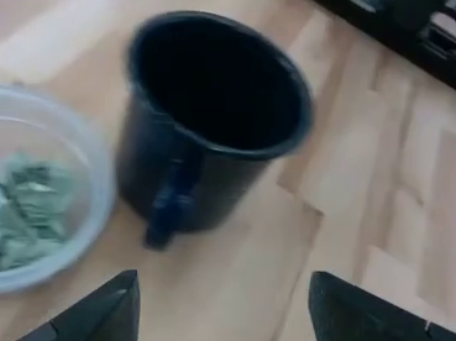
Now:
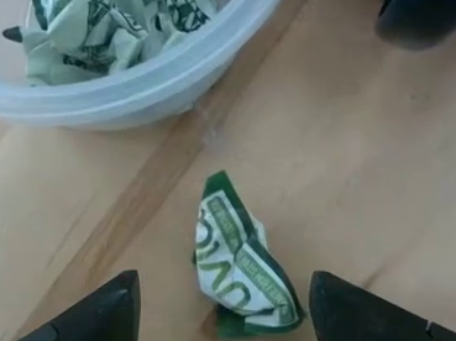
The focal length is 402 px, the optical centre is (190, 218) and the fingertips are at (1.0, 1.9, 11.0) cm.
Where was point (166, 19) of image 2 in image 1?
[32, 232]
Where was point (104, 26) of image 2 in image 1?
out of view
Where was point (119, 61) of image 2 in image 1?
[6, 255]
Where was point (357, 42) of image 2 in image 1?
[132, 251]
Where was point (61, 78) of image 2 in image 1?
out of view
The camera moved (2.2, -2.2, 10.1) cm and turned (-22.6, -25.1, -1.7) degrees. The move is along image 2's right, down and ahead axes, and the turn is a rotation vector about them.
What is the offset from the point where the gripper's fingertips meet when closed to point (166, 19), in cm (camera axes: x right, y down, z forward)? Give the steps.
Match in image 1: (32, 232)
Lens distortion: small
Corrected for the turn = (32, 232) rotated by (22.6, 25.1, 1.7) degrees = (216, 67)
Disparity in x = 216 - 166 = 50 px
Pixels from centre = 216 - 190 = 26 px
Depth = (focal length * move right - pixels from centre * move ahead) / disparity = (402 * 2.2 - 26 * 10.1) / 50 = (884.4 - 262.6) / 50 = 621.8 / 50 = 12.4 cm
Right of the camera = (x - centre x) * depth / focal length = (166 - 190) * 12.4 / 402 = -0.7 cm
Down from the camera = (y - centre y) * depth / focal length = (19 - 218) * 12.4 / 402 = -6.1 cm
Offset = (right, down, depth) - fingertips = (-0.7, -6.1, 12.4) - (1.0, 1.9, 11.0) = (-1.7, -8.0, 1.4) cm
Between the fingers? no
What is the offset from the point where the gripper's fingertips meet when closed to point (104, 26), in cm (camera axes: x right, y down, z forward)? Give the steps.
Match in image 1: out of view, so can't triangulate
Depth by eye ≈ 12.0 cm
Right of the camera = (x - centre x) * depth / focal length = (104 - 190) * 12.0 / 402 = -2.6 cm
Down from the camera = (y - centre y) * depth / focal length = (26 - 218) * 12.0 / 402 = -5.7 cm
Offset = (right, down, depth) - fingertips = (-2.6, -5.7, 12.0) - (1.0, 1.9, 11.0) = (-3.6, -7.6, 1.0) cm
Between the fingers? no
